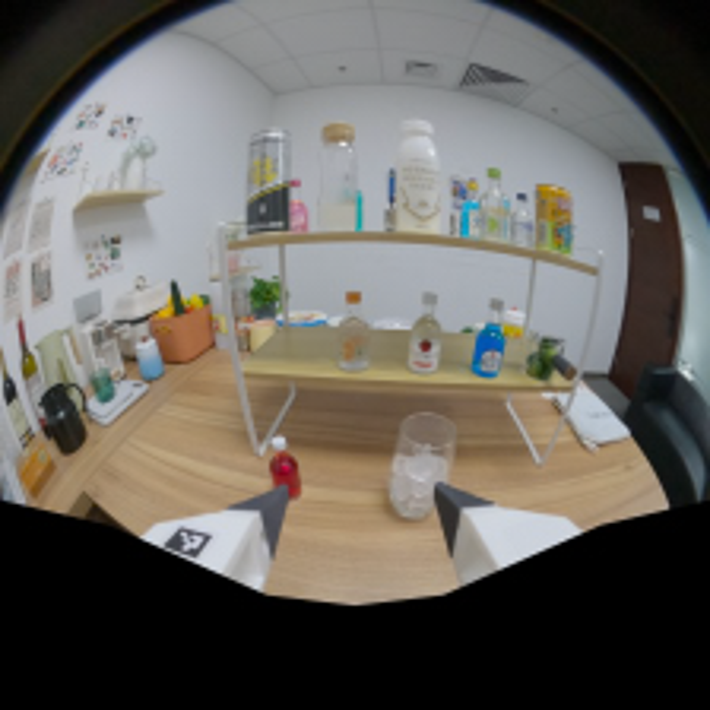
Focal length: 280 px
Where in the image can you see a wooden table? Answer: (191, 451)
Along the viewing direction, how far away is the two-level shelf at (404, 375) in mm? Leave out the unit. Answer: 337
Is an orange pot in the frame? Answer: yes
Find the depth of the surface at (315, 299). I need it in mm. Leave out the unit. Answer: 2170
